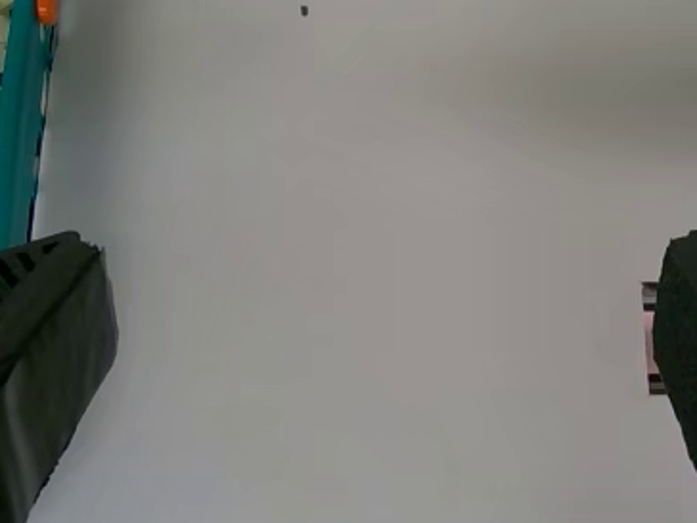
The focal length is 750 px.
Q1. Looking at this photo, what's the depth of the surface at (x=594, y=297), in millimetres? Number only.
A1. 399

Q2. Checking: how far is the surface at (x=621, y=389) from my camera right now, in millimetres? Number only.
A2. 391

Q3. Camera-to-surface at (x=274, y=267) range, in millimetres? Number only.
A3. 390

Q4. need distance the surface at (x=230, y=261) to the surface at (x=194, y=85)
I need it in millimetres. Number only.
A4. 98

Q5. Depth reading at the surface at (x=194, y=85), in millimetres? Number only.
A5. 404

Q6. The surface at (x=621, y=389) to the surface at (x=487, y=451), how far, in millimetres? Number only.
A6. 80

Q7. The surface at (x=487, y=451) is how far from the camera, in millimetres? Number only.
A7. 382

